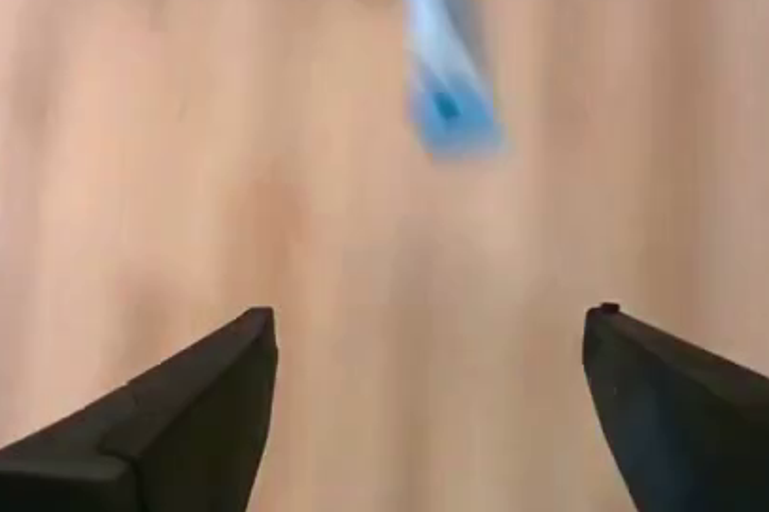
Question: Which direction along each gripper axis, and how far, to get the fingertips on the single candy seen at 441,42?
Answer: right: 1.6 centimeters, up: 4.1 centimeters, forward: 17.2 centimeters

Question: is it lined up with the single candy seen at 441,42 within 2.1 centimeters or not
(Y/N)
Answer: N

